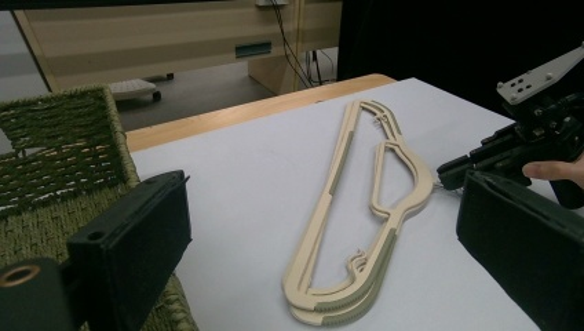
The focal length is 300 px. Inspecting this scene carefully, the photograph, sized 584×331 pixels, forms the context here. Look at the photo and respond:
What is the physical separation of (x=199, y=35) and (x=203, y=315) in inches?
55.13

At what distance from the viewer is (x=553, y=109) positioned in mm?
288

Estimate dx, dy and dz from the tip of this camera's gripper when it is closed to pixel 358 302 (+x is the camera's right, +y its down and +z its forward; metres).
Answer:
(0.047, 0.109, 0.139)

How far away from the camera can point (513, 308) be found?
0.261 metres

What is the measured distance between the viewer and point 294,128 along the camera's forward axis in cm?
48.3

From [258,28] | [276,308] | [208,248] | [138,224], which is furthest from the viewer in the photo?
[258,28]

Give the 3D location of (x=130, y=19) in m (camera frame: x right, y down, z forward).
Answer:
(-0.659, -0.590, 1.203)

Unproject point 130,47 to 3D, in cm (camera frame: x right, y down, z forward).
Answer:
(-68.6, -49.8, 125.5)

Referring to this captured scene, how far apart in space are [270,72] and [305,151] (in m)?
1.639

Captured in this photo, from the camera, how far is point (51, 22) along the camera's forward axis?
1.077 m

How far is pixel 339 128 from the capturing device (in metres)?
0.491

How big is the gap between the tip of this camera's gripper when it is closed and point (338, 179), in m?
0.276

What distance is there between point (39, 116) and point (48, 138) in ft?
0.079

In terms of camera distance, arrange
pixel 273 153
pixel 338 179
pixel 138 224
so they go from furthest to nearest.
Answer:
pixel 273 153, pixel 338 179, pixel 138 224

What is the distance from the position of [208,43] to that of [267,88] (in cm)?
66.0

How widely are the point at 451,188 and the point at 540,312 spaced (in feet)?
1.072

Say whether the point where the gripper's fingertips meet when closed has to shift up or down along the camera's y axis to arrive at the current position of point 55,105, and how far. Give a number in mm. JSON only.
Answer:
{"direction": "up", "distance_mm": 65}

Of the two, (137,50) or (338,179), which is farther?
(137,50)

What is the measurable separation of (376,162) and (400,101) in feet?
0.753

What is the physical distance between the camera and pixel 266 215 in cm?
33.2

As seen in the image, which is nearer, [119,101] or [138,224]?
[138,224]

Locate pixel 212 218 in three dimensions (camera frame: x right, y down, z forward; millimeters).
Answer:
(-86, 58, 324)

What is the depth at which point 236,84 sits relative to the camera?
2.085m

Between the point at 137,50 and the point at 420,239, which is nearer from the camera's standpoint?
the point at 420,239

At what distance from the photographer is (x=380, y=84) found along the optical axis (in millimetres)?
698

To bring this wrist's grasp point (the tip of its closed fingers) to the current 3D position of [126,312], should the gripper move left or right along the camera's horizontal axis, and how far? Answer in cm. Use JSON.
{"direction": "left", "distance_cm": 4.4}

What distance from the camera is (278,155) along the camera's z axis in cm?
42.3
